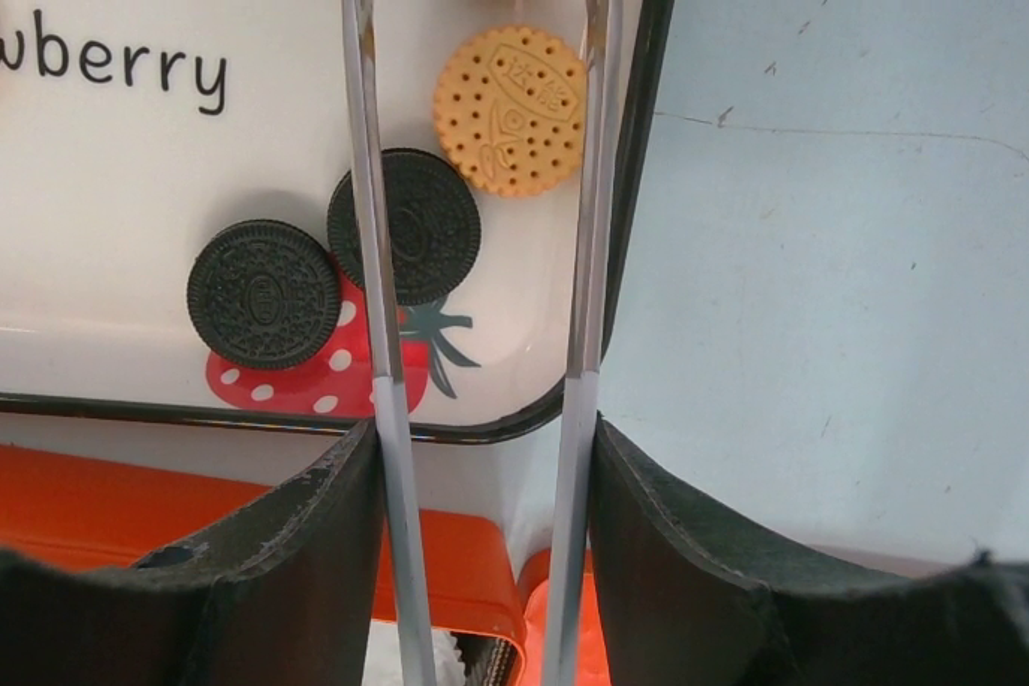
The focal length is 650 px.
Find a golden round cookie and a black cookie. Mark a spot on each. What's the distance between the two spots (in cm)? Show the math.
Golden round cookie: at (512, 81), depth ≈ 18.6 cm
Black cookie: at (265, 298), depth ≈ 19.6 cm
Offset across the image ≈ 9.7 cm
Depth offset = 19.6 - 18.6 = 1.0 cm
Distance = sqrt(offset across the image^2 + depth offset^2) = sqrt(9.7^2 + 1.0^2) = 9.8 cm
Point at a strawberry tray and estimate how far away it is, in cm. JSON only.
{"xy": [145, 127], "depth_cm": 18.7}
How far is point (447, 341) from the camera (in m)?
0.22
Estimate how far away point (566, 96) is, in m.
0.19
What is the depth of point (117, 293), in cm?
20.0
